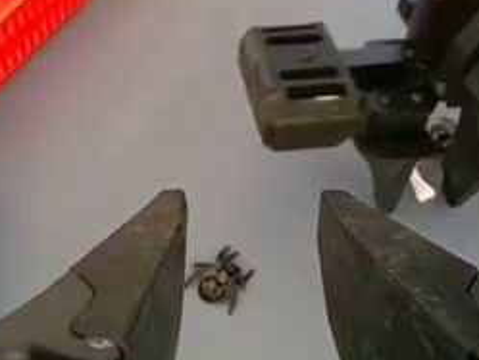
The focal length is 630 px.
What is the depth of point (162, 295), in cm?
7.9
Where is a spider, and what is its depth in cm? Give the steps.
Position in the image: (224, 280)
Opposite edges: (206, 302), (234, 248)
Size in the image = √((234 - 206)² + (302 - 248)²) = 61 px
Actual size ≈ 2.9 cm
Depth = focal length × actual size / size in the image = 630 × 2.9 / 61 = 30.0 cm
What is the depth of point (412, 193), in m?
0.307
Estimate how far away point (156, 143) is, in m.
0.327
